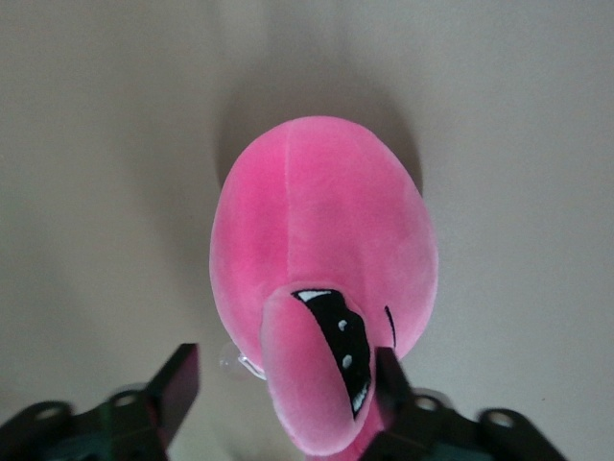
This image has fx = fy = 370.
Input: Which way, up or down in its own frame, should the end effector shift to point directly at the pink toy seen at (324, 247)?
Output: Up.
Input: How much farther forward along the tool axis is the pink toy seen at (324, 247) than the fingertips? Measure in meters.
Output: 0.007 m.
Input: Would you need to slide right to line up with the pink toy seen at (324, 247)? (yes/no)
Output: Yes.
